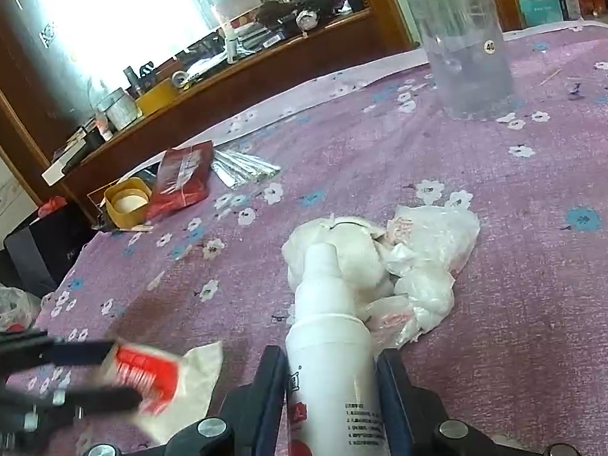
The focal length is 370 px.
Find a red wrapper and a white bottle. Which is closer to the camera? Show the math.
Red wrapper: at (184, 169), depth ≈ 47.9 cm
White bottle: at (335, 430), depth ≈ 9.5 cm
Comparison: 9.5 < 47.9
Closer to the camera: white bottle
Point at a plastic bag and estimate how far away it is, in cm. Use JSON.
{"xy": [20, 308], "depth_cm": 90.6}
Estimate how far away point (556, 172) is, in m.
0.222
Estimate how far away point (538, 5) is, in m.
2.644
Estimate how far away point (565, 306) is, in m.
0.156
